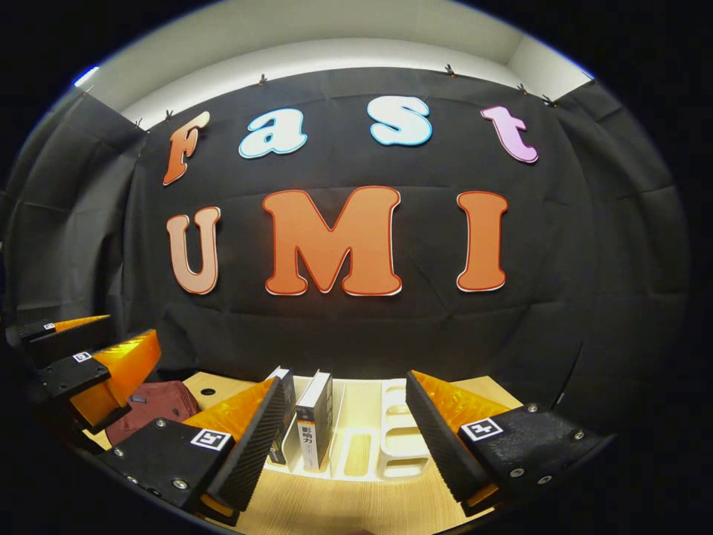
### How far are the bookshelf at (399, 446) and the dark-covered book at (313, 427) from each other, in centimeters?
About 17.2 cm apart.

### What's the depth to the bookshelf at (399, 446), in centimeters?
Looks like 31.3 cm.

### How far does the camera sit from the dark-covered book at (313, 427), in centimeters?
That's 30.3 cm.

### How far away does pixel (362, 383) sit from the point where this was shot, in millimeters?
It's 462 mm away.

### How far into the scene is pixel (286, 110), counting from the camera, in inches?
Somewhere near 25.2 in.

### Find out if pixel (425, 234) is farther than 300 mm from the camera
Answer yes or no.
yes

